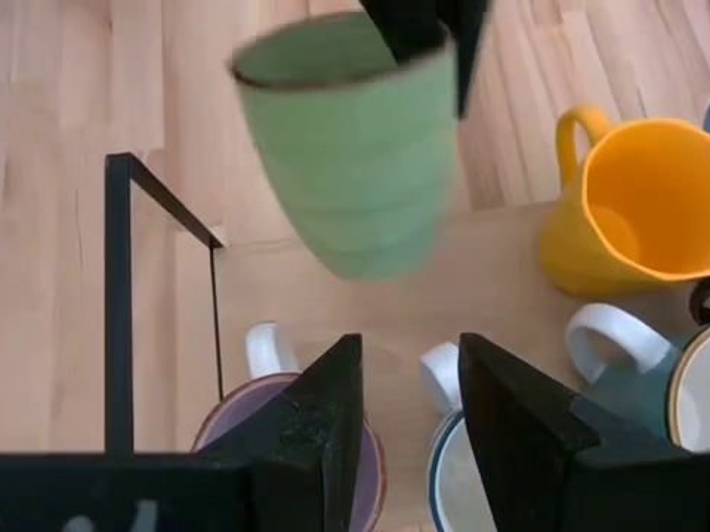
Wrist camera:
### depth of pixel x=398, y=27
187mm

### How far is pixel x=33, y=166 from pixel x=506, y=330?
412mm

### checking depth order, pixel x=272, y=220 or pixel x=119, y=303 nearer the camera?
pixel x=119, y=303

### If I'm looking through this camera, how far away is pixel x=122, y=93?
436mm

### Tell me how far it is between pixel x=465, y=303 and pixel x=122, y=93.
354mm

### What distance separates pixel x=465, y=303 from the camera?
325mm

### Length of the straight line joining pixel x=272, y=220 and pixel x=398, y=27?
232mm

